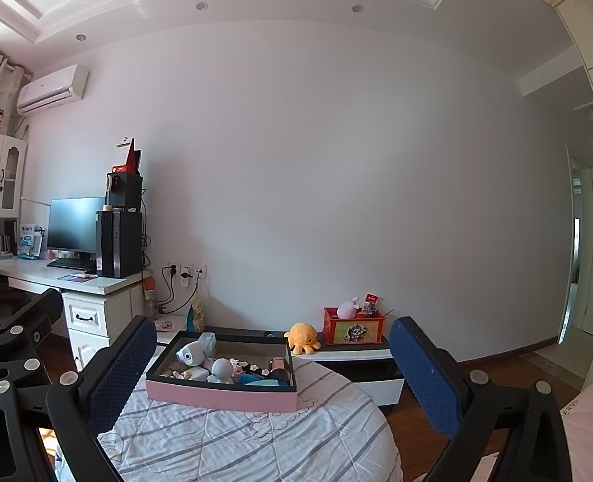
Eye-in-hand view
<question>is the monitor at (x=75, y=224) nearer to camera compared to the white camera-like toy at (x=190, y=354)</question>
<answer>no</answer>
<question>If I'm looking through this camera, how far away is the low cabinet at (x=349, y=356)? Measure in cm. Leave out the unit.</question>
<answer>135.2</answer>
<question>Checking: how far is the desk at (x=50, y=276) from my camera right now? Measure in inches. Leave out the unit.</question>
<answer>42.5</answer>
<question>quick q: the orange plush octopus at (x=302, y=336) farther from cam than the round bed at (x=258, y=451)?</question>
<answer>yes</answer>
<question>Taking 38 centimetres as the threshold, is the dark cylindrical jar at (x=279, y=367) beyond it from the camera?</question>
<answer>yes</answer>
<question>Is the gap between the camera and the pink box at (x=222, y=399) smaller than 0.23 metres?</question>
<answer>no</answer>
